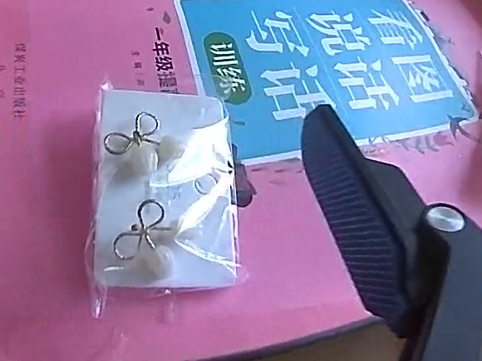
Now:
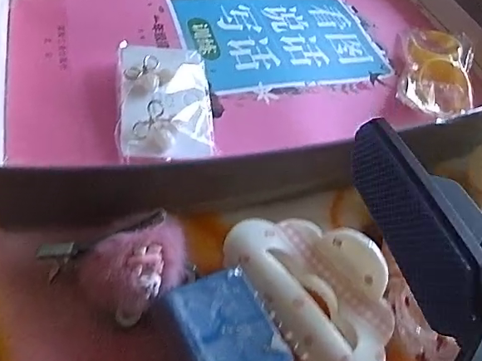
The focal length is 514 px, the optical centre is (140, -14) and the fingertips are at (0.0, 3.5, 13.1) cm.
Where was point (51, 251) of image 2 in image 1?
out of view
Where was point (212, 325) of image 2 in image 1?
out of view
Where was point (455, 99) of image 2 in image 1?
out of view
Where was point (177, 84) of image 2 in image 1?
[186, 166]
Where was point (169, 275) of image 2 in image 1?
out of view
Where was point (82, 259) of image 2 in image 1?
out of view
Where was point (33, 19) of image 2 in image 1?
out of view
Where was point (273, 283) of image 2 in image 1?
out of view
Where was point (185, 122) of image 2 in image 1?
[196, 232]
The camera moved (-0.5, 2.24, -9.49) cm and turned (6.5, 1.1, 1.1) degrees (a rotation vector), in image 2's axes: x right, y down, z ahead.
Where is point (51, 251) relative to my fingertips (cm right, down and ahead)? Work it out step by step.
In image 1: out of view, so can't triangulate
Depth: about 15.6 cm
Right of the camera: about -3.0 cm
Down from the camera: about 9.0 cm
From the fingertips = (right, down, depth) - fingertips = (-3.0, 9.0, 15.6) - (0.0, 3.5, 13.1) = (-3.0, 5.5, 2.5) cm
Would closing now pinch that exact spot? no
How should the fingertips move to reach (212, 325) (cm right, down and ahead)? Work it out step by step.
In image 1: out of view, so can't triangulate
Depth: about 13.1 cm
Right of the camera: about 2.2 cm
Down from the camera: about 10.4 cm
From the fingertips = (right, down, depth) - fingertips = (2.2, 10.4, 13.1) - (0.0, 3.5, 13.1) = (2.2, 6.9, 0.0) cm
Would closing now pinch that exact spot? no
